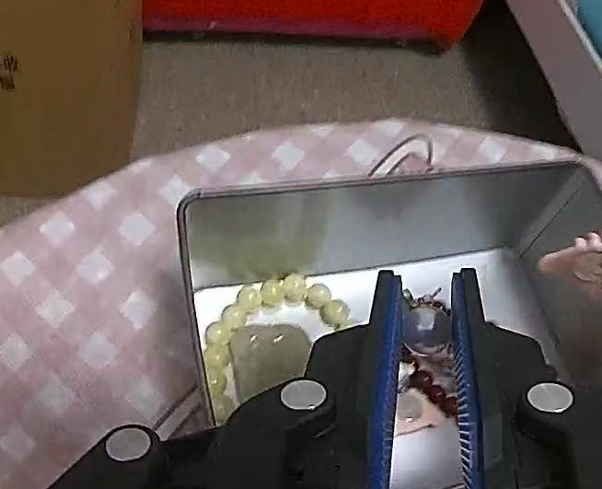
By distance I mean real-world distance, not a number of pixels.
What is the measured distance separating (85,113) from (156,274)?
2.420 feet

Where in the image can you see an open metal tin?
(369,205)

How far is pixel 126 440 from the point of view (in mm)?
79

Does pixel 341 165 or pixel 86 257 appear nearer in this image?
pixel 86 257

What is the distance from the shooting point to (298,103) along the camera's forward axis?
1.23m

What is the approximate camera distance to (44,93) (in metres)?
0.81

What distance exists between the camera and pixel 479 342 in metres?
0.09

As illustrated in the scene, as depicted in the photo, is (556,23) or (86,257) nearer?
(86,257)

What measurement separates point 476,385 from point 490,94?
1380mm

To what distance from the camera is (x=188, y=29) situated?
1201 mm

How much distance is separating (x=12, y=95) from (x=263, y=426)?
89.3 centimetres

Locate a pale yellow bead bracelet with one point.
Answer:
(268, 302)

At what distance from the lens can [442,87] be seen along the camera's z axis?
1318mm

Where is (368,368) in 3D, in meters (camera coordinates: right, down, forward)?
(0.011, 0.021, 0.094)

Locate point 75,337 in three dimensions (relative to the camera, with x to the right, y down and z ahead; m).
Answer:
(-0.087, 0.037, 0.204)

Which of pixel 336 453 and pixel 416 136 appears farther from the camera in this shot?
pixel 416 136

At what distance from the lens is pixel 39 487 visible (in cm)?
17.4

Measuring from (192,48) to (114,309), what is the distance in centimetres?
116.5

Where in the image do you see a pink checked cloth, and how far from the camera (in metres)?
[15, 357], 0.196 metres

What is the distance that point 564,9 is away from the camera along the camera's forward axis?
911 mm
